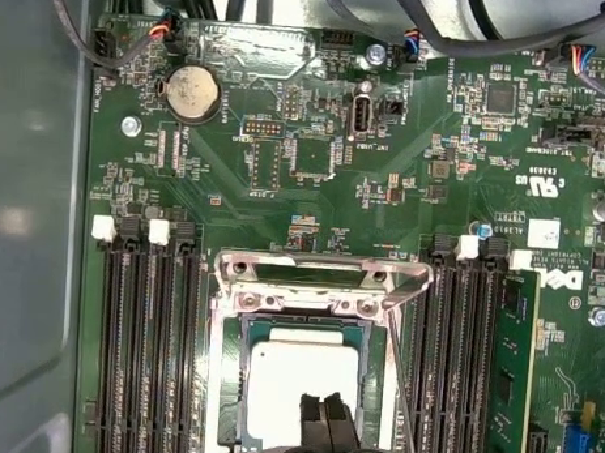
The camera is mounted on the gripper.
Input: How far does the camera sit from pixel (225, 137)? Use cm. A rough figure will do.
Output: 21 centimetres
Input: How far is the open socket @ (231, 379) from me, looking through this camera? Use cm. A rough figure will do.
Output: 21 centimetres
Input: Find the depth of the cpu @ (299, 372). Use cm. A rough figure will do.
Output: 20 centimetres
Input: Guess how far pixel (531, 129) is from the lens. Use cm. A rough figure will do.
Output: 21 centimetres
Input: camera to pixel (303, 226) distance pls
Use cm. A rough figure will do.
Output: 21 centimetres
